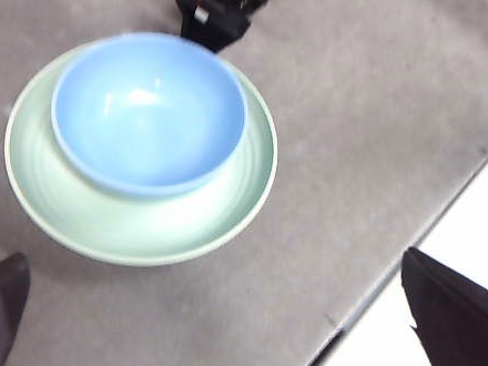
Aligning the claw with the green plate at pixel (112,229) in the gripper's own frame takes 0.07 metres left and 0.10 metres down.
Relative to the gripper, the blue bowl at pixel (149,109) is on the left.
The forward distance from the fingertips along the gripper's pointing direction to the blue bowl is 0.28 metres.
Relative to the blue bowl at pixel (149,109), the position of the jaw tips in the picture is lower.
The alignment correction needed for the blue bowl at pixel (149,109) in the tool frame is 0.06 metres left and 0.05 metres down.
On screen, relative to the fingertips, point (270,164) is higher.
